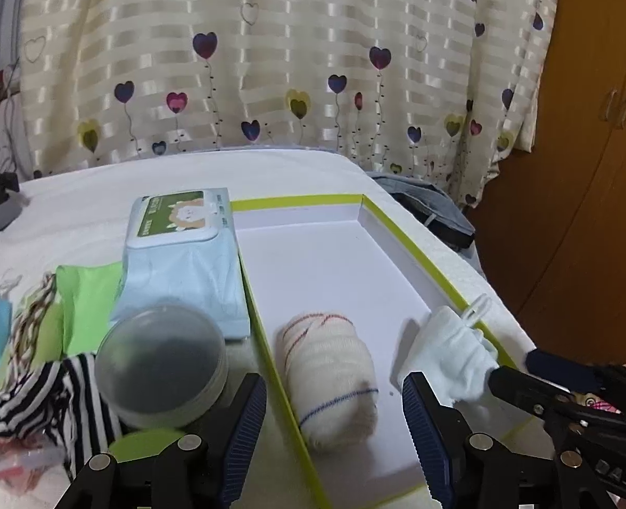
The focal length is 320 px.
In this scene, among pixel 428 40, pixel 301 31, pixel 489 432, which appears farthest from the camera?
pixel 428 40

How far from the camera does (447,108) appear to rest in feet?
2.632

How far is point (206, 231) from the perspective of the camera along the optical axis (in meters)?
0.200

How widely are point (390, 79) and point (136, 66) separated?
0.610 meters

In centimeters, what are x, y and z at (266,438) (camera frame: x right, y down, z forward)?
(-2.8, 10.3, 16.0)

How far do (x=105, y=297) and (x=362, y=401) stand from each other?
0.715 feet

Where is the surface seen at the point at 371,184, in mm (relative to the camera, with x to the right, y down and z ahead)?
(89, -108, 478)

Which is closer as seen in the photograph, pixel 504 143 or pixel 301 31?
pixel 301 31

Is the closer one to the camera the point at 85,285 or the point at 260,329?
the point at 260,329

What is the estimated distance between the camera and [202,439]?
0.071m

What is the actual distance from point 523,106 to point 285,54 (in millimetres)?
681

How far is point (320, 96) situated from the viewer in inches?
27.11

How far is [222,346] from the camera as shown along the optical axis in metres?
0.143

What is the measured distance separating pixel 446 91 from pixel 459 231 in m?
0.440

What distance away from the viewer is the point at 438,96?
2.536 ft

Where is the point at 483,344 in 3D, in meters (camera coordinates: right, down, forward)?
(0.104, 0.053, 0.169)

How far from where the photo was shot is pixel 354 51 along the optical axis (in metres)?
0.652

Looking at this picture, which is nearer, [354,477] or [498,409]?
[354,477]

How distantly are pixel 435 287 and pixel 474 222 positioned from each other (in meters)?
0.920

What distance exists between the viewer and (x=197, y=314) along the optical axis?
15.5 centimetres

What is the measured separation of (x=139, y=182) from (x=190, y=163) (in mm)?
91

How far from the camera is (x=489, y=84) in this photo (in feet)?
2.350

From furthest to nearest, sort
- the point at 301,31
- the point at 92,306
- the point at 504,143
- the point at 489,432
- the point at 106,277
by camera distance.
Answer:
the point at 504,143, the point at 301,31, the point at 106,277, the point at 92,306, the point at 489,432
